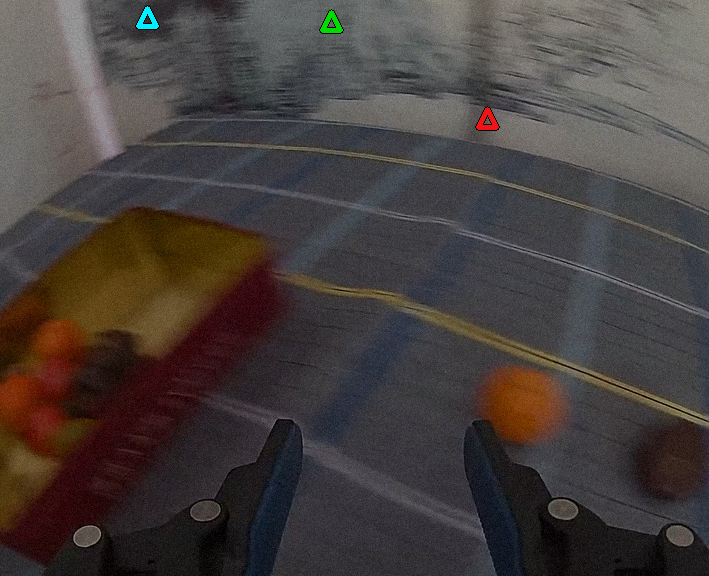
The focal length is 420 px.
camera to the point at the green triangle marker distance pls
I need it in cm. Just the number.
58.7
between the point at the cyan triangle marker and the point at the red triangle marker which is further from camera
point at the cyan triangle marker
